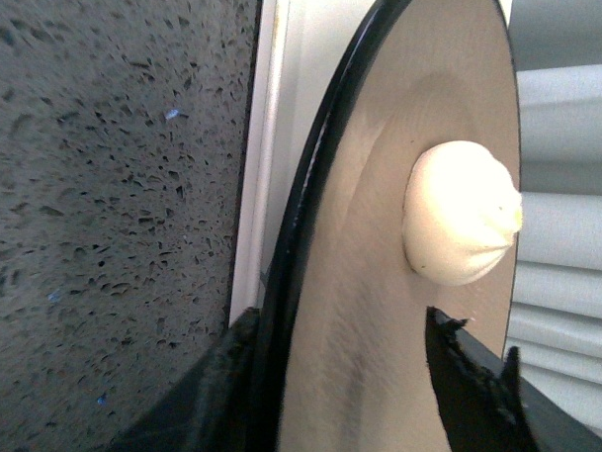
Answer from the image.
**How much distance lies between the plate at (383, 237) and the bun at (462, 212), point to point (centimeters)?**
Around 2.9 cm.

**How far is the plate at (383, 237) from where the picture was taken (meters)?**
0.137 m, roughly.

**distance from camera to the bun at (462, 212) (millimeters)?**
It's roughly 136 mm from the lens.

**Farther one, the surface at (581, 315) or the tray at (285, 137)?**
My answer is the surface at (581, 315).

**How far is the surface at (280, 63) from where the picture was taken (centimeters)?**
It's 11.2 cm away.

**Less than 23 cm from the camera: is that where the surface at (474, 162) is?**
Yes

